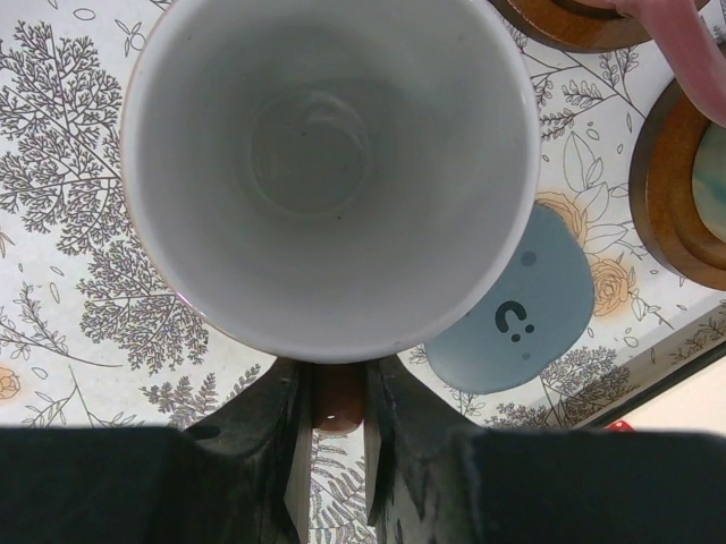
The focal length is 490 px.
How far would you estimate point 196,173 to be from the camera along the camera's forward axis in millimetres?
109

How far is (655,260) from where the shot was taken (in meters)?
0.229

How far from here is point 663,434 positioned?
3.4 cm

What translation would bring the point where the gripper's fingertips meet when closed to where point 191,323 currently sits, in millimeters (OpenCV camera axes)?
(-68, 2, 61)

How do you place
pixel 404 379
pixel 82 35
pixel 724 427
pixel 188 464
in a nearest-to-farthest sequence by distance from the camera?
pixel 188 464
pixel 404 379
pixel 82 35
pixel 724 427

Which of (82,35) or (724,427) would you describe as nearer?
(82,35)

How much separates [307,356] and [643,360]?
0.205m

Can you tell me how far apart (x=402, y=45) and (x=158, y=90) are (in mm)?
54

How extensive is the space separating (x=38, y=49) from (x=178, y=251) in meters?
0.138

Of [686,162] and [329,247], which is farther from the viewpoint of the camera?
[686,162]

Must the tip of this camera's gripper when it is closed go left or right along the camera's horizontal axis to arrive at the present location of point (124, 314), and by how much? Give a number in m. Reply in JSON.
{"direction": "left", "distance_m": 0.095}

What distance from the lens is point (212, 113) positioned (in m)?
0.113

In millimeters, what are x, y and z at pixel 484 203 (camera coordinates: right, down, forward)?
(26, -15, 108)

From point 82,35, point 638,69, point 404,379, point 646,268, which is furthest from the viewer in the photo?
point 646,268

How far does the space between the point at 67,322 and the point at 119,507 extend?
0.206 meters

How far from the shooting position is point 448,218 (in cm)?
11.7

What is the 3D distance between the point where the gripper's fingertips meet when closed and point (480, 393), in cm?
11.4

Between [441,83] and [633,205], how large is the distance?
14.5 centimetres

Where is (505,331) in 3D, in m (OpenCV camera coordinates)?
(0.065, 0.028, 0.229)

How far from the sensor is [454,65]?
4.13 inches

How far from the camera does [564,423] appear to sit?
24.8 cm

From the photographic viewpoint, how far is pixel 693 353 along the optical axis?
246mm

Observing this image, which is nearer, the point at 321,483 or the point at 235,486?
the point at 235,486

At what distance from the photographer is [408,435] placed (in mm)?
70

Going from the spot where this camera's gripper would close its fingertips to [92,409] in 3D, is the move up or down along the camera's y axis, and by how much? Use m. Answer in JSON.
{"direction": "down", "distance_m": 0.043}

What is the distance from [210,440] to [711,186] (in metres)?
0.217

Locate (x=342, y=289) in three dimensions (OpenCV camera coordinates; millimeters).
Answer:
(-5, 4, 122)
